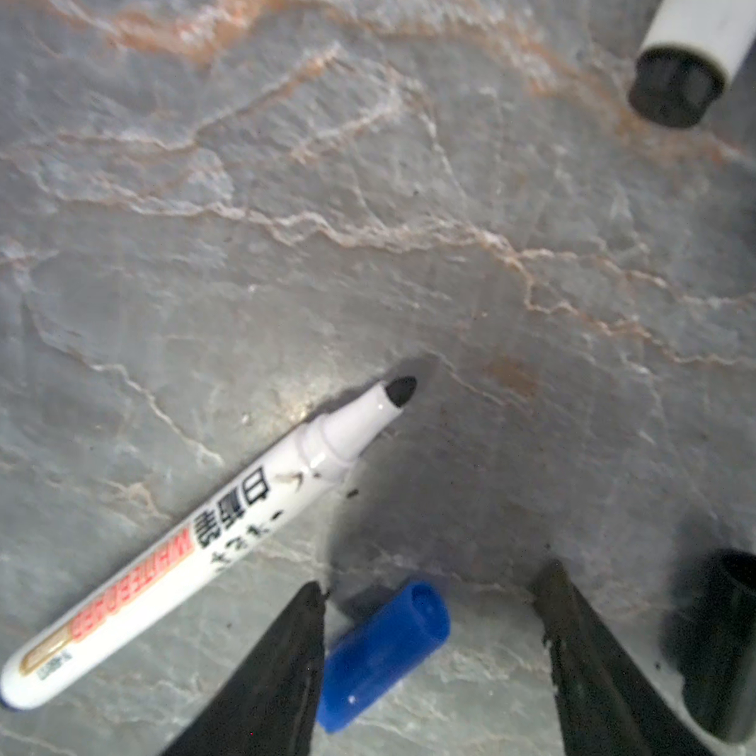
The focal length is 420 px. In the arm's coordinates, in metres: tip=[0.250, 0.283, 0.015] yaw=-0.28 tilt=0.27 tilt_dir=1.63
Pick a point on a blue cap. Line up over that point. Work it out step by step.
Blue cap: at (385, 647)
Spot straight below the gripper: (432, 605)
Error right in the picture: about -0.009 m
Error up in the picture: about -0.005 m
Picture right, in the arm's axes = (cos(yaw), sin(yaw)) = (cos(-0.28), sin(-0.28)) = (0.961, -0.276)
Picture up, in the arm's axes = (-sin(yaw), cos(yaw)) = (0.276, 0.961)
Move = error right * picture right + error up * picture up = -0.009 * (0.961, -0.276) + (-0.005) * (0.276, 0.961) = (-0.010, -0.002) m
Target = tip + move = (0.250, 0.283) + (-0.010, -0.002) = (0.240, 0.281) m
Length of the move = sqrt((-0.010)^2 + (-0.002)^2) = 0.010 m
Lined up already (within 0.02 m)? 0.010 < 0.02, so yes
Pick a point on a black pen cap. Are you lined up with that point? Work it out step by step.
Black pen cap: at (746, 615)
Spot straight below the gripper: (432, 605)
Error right in the picture: about 0.060 m
Error up in the picture: about 0.009 m (measured parallel to the ground, though from here the point appears below the landing spot)
Picture right, in the arm's axes = (cos(yaw), sin(yaw)) = (cos(-0.28), sin(-0.28)) = (0.961, -0.276)
Picture up, in the arm's axes = (-sin(yaw), cos(yaw)) = (0.276, 0.961)
Move = error right * picture right + error up * picture up = 0.060 * (0.961, -0.276) + 0.009 * (0.276, 0.961) = (0.060, -0.008) m
Target = tip + move = (0.250, 0.283) + (0.060, -0.008) = (0.310, 0.275) m
Length of the move = sqrt(0.060^2 + (-0.008)^2) = 0.061 m
Lined up (within 0.02 m)? 0.061 >= 0.02, so no
